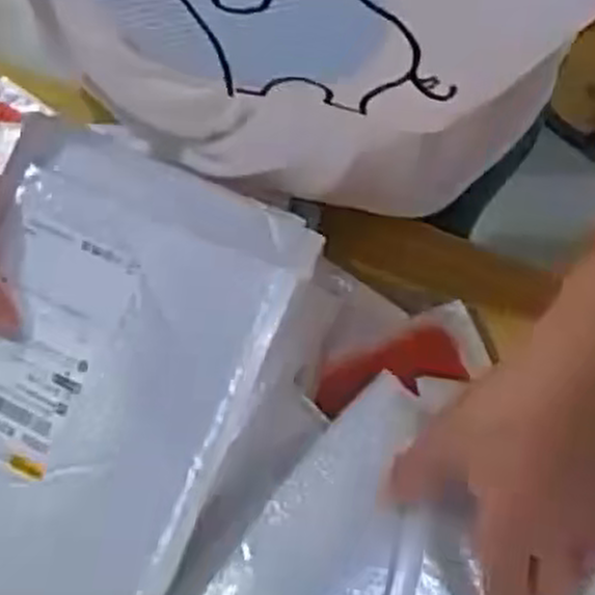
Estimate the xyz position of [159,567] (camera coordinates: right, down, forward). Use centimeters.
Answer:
(-7.2, 14.0, 44.8)

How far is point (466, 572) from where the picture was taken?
452 mm

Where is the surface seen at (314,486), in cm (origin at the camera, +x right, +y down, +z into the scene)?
(0.9, 10.4, 47.6)

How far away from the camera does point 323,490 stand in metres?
0.474

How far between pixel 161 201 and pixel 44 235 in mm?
67

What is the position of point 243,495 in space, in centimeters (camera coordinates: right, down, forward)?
(-3.0, 11.0, 47.8)

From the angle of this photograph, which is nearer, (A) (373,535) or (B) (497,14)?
(B) (497,14)

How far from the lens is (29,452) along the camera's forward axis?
0.450 metres

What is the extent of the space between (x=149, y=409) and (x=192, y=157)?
0.488 ft

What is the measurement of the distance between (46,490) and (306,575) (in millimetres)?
145

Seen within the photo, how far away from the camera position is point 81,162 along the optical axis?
0.464 metres

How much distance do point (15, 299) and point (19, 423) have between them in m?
0.067

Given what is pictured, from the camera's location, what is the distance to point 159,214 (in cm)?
46.3

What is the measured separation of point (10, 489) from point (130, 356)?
92 millimetres

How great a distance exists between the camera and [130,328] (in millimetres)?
453

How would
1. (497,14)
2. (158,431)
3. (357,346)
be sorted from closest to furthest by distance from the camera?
(497,14) → (158,431) → (357,346)

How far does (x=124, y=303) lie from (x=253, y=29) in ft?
0.716

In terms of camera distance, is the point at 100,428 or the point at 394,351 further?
the point at 394,351

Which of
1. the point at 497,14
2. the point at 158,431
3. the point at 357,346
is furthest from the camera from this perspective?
the point at 357,346

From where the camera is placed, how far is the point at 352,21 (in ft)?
0.840

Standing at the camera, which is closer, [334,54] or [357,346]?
[334,54]

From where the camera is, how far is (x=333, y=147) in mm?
394

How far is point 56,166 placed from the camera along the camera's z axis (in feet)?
1.518
